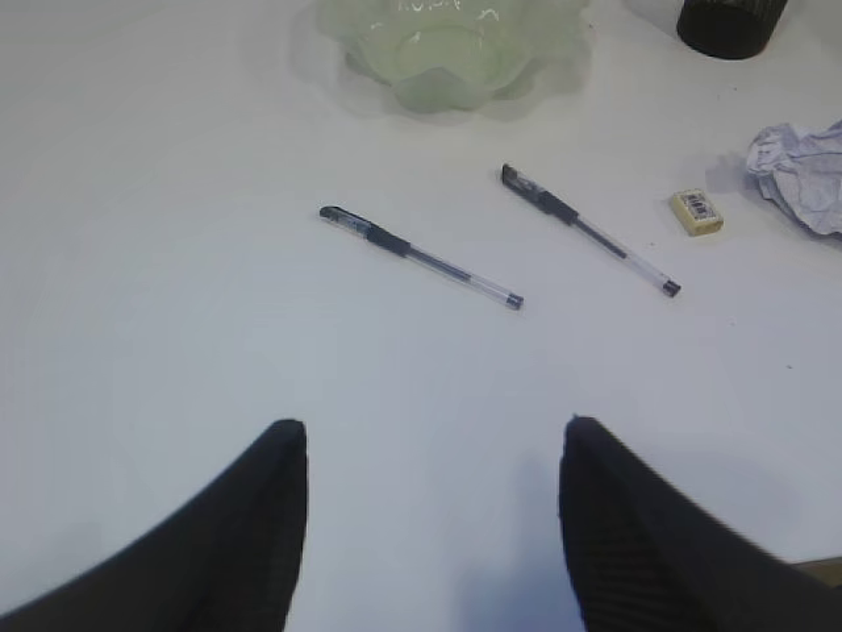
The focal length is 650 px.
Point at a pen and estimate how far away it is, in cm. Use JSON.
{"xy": [513, 178], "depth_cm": 46.3}
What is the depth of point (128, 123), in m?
0.499
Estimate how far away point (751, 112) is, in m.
0.522
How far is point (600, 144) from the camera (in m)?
0.496
